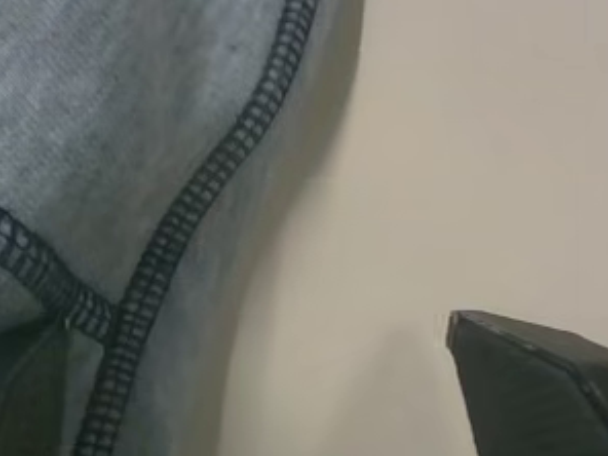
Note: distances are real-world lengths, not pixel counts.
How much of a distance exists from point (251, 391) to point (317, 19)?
0.057 meters

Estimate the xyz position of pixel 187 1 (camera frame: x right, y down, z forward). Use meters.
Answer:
(-0.016, -0.032, 0.115)

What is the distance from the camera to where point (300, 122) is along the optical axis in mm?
132

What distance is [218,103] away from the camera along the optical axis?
0.116 metres

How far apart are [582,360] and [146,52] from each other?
0.192 feet

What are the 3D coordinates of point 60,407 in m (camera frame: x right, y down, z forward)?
(-0.025, 0.019, 0.082)

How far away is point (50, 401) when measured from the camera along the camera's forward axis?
0.078 metres

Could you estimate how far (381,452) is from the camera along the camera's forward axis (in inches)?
4.61

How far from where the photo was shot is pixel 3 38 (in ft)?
0.283

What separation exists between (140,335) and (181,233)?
0.051 feet

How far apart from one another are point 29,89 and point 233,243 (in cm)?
4.2

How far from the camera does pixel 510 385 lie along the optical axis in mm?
90

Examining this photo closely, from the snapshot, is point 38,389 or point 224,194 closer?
point 38,389

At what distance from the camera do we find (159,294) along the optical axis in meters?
0.106

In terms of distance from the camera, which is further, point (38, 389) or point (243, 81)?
point (243, 81)

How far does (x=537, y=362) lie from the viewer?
0.083 meters

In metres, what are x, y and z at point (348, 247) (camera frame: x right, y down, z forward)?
(0.006, 0.003, 0.127)

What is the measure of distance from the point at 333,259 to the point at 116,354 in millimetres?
41

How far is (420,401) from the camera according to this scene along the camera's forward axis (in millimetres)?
119
